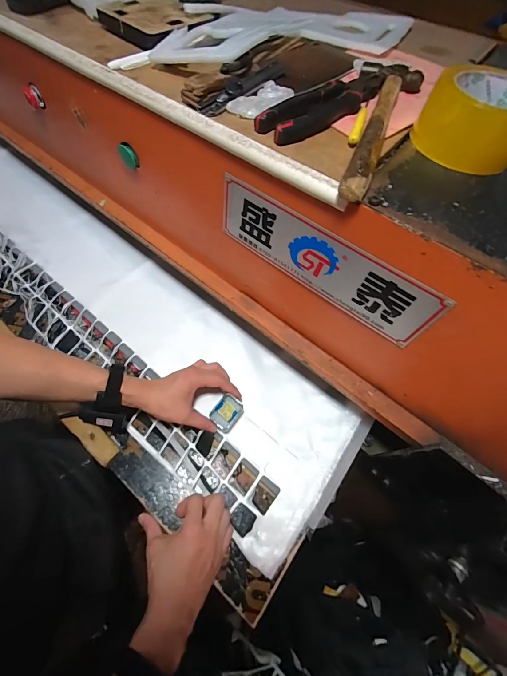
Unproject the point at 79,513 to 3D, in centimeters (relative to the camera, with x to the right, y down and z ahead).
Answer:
(-23.0, 22.3, 42.6)

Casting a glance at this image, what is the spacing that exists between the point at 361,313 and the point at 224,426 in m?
0.29

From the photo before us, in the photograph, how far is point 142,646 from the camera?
37.3cm

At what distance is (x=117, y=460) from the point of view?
0.53m

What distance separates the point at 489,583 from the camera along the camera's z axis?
46.4 cm

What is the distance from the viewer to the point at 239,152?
0.31 meters

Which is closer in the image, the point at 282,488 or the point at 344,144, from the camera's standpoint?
the point at 344,144

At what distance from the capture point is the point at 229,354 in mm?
626

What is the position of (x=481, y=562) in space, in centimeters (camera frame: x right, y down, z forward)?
(28.1, 27.2, 45.7)

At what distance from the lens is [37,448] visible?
0.44m

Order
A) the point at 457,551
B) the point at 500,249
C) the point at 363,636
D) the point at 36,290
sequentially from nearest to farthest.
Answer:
the point at 500,249
the point at 457,551
the point at 36,290
the point at 363,636

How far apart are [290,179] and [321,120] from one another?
3.69 inches

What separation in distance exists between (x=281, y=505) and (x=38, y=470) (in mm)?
341

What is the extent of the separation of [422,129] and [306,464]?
0.48 m

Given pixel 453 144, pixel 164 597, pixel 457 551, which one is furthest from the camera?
pixel 457 551

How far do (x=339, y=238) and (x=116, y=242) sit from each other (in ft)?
1.89

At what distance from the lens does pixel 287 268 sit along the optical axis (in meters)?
0.41

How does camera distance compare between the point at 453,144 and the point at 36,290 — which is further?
the point at 36,290

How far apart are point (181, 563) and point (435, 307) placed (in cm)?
42.7

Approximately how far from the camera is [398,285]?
323 mm

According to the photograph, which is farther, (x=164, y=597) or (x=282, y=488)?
(x=282, y=488)

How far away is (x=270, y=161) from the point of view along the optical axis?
30.0cm

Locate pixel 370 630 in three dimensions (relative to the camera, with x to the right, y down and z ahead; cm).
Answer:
(30.7, 77.9, 99.7)
